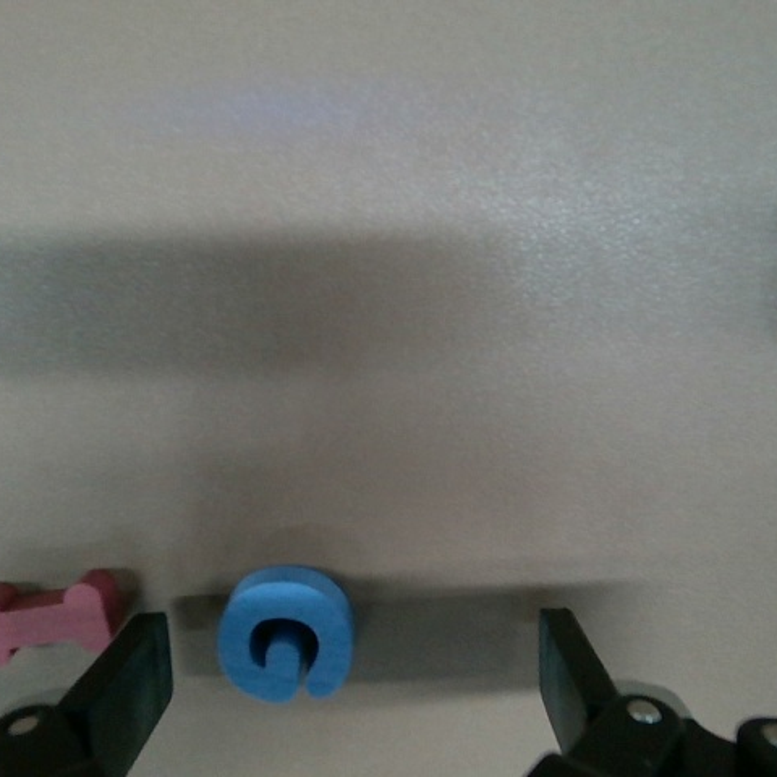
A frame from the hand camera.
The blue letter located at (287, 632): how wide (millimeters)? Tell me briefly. It's about 31 millimetres across.
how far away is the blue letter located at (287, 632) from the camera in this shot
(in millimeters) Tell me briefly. It's 147 millimetres away.
